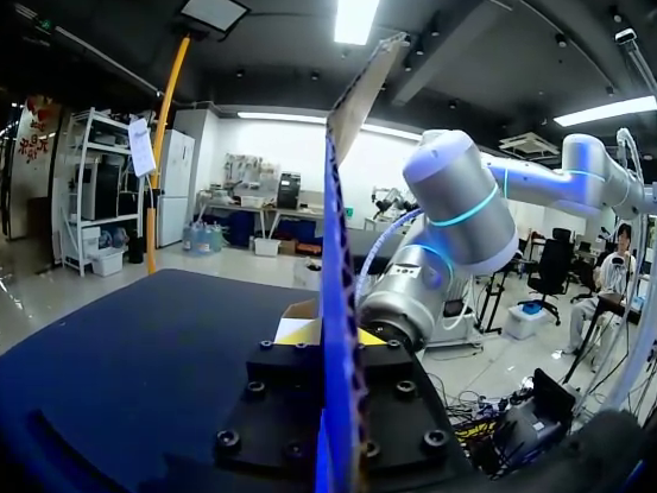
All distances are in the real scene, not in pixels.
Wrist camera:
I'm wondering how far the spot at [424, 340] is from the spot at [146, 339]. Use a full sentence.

The real-world distance between the spot at [146, 339] and the spot at [424, 340] is approximately 17.0 inches.

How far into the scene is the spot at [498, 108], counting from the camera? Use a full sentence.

The distance between the camera and the spot at [498, 108] comes out to 139.2 inches.

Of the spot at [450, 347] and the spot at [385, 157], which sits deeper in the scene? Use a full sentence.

Between the spot at [450, 347] and the spot at [385, 157], the more distant from the lens is the spot at [385, 157].

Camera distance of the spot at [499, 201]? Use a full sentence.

The distance between the camera and the spot at [499, 201] comes out to 9.8 inches.

